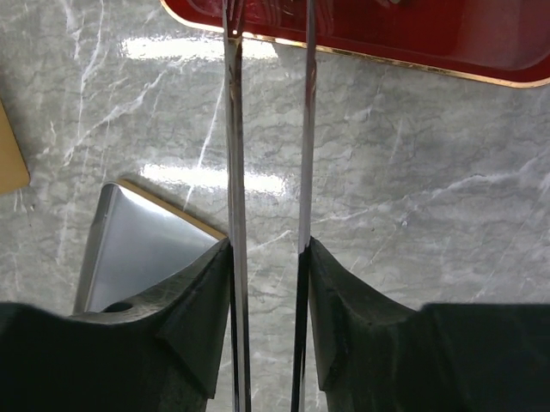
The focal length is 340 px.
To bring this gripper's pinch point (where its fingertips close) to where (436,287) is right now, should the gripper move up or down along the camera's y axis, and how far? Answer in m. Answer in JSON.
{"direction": "down", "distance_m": 0.044}

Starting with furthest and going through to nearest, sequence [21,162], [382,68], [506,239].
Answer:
[21,162] > [506,239] > [382,68]

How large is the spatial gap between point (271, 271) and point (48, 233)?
22.2cm

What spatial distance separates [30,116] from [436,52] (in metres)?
0.31

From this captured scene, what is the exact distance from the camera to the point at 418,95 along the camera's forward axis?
8.12 inches

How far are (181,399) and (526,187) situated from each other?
0.752 feet

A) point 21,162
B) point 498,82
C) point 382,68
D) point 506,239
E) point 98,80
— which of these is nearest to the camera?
point 498,82

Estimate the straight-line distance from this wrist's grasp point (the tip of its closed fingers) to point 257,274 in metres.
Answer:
0.14

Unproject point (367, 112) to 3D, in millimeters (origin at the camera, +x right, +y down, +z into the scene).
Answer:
(55, -59, 217)

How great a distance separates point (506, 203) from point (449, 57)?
10.1 cm

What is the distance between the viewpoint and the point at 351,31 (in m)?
0.20

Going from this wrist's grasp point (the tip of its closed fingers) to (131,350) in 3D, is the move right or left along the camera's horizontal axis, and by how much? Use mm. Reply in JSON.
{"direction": "left", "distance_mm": 18}

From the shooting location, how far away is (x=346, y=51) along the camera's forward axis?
0.19 metres

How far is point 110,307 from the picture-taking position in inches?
3.02

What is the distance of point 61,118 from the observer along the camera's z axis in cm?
27.1

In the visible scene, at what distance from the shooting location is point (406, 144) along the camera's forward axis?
0.22m

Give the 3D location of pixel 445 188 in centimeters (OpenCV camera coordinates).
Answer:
(10.9, -1.0, 22.3)

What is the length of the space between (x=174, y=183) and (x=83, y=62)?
0.11 metres

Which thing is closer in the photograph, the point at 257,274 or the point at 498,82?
the point at 498,82

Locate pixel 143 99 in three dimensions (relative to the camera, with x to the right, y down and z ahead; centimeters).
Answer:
(-10.2, -7.8, 24.9)

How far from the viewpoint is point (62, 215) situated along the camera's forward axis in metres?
0.31

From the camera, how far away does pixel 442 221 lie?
9.09 inches

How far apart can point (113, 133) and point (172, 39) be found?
0.291 feet

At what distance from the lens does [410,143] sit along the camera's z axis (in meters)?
0.22

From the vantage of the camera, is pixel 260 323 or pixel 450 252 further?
pixel 260 323

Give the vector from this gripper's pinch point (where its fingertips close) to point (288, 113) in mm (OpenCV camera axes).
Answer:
(10, -80, 79)

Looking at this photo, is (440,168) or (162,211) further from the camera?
(162,211)
